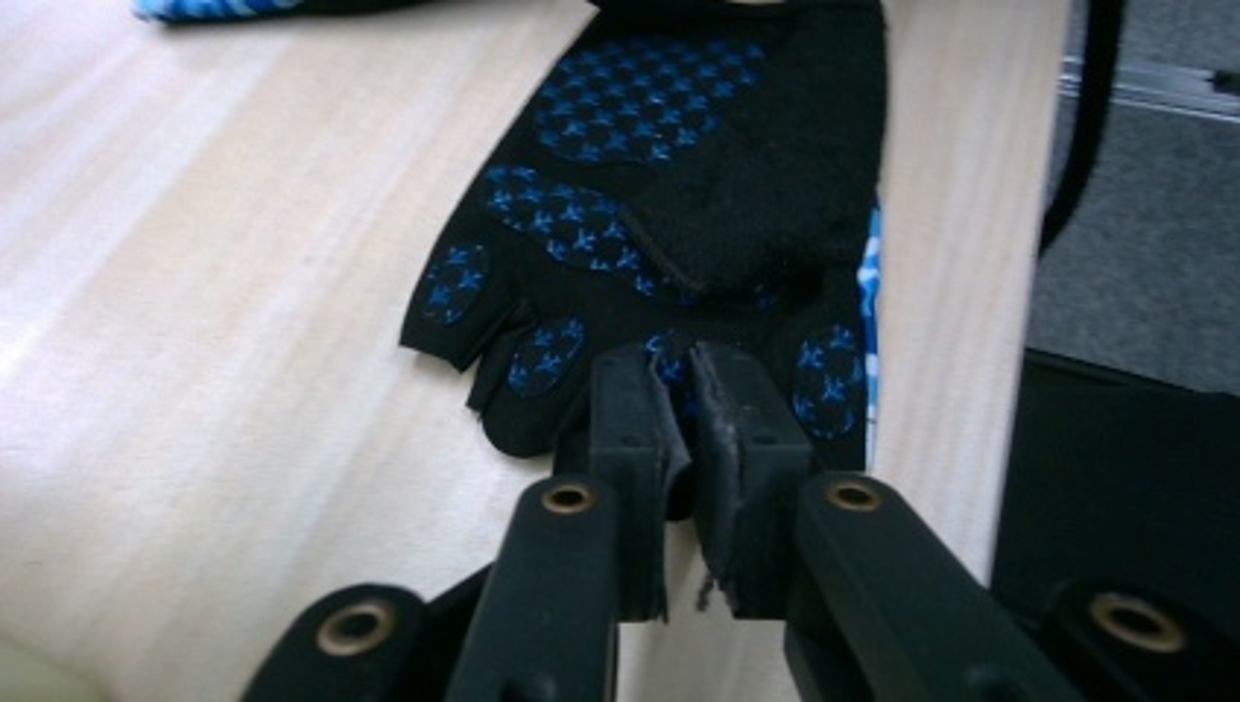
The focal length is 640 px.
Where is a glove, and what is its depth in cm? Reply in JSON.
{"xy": [562, 276], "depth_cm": 12.7}
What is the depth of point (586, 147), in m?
0.140
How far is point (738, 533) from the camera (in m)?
0.073
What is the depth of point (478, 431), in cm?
12.1
